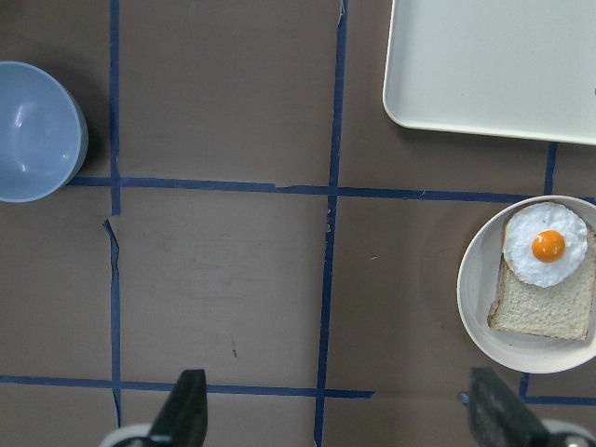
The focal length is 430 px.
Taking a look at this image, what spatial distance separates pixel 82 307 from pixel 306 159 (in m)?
0.308

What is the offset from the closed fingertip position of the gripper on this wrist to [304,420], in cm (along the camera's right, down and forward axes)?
(-0.7, 17.6, 35.6)

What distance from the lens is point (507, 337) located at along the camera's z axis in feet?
1.645

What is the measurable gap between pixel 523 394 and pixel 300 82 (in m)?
0.449

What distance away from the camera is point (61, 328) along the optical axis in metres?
0.499

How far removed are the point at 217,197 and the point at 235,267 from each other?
82 mm

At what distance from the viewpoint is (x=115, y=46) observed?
0.461m

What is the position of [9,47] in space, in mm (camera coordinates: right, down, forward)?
(-312, -191, 461)

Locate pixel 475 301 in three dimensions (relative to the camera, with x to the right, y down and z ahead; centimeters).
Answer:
(20.0, 8.7, 49.3)

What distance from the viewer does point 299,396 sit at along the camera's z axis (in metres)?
0.513

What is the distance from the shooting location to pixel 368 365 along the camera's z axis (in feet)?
1.669

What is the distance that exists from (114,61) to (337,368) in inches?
16.70

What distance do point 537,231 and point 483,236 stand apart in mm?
54

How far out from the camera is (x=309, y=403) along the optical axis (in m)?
0.514

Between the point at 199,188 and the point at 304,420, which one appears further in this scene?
the point at 304,420

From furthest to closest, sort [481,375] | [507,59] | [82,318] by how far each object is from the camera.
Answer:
[82,318], [507,59], [481,375]

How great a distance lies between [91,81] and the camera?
1.528ft

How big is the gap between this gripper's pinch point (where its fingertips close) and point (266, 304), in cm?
34.4

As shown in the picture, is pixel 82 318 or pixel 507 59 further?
pixel 82 318

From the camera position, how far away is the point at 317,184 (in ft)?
1.581

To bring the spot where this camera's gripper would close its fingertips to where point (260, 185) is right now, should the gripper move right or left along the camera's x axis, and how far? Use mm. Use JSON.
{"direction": "left", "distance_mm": 57}

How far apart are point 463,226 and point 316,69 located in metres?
0.240

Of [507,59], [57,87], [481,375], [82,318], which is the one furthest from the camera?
[82,318]

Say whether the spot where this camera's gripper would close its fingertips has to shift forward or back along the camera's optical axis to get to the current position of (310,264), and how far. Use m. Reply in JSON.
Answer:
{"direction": "forward", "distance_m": 0.333}

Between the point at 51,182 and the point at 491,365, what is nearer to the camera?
the point at 51,182

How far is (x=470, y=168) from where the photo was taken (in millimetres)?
481

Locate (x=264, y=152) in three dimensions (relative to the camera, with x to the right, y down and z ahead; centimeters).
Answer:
(-4.0, -8.1, 47.7)
